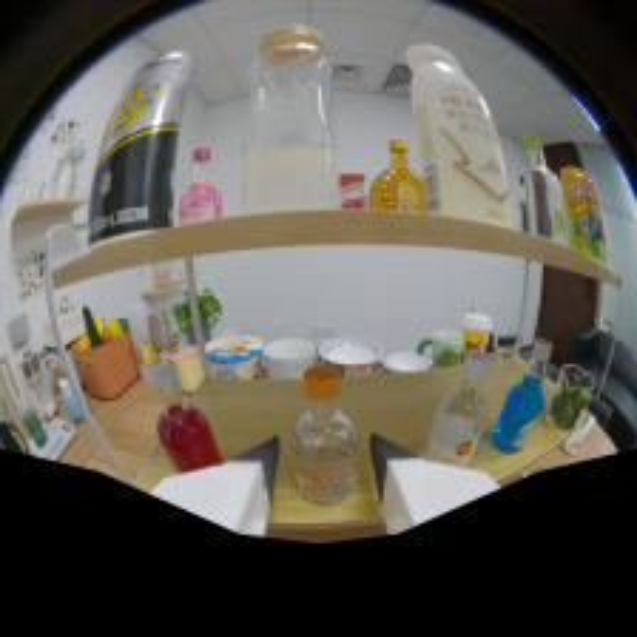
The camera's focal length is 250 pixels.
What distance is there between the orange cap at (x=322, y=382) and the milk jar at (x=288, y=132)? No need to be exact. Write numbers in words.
Eleven centimetres.
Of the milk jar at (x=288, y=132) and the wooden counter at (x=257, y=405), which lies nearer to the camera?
The milk jar.
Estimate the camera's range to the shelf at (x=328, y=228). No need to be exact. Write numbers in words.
Seven centimetres.
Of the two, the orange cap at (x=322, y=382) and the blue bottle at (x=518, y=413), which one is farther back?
The blue bottle.
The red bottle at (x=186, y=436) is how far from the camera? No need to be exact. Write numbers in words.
Twelve centimetres.
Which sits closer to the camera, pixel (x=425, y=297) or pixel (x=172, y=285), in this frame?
Pixel (x=172, y=285).
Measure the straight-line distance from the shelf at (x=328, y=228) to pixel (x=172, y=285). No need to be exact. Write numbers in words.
One hundred forty-two centimetres.
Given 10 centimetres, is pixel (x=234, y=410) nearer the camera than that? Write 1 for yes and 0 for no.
0
